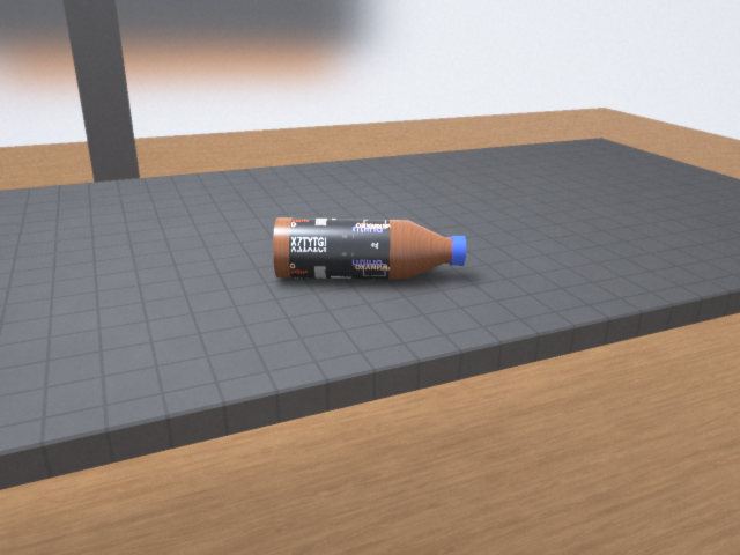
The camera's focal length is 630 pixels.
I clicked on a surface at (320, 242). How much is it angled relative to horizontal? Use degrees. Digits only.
56
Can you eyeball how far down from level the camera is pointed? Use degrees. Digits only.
25
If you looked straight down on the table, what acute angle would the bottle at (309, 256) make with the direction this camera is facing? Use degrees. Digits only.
89
